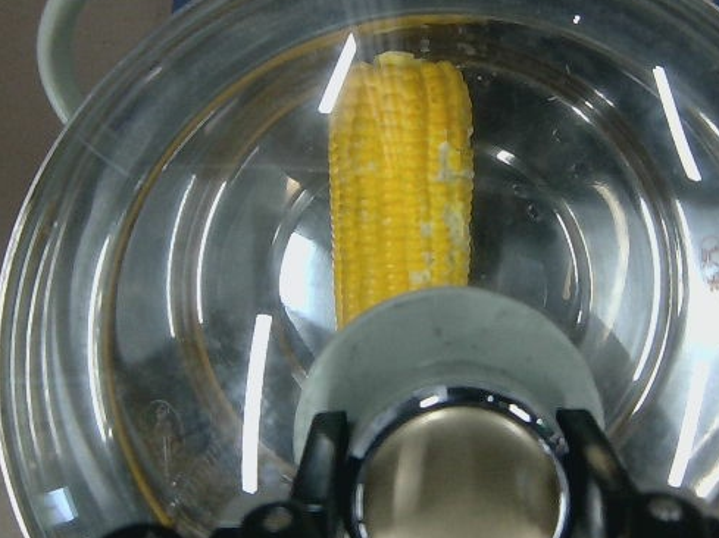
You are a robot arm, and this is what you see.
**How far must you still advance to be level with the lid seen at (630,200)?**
10.5 cm

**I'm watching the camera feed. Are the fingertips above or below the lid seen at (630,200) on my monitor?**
below

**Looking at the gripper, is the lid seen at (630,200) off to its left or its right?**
right

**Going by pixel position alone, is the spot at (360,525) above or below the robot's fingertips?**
below

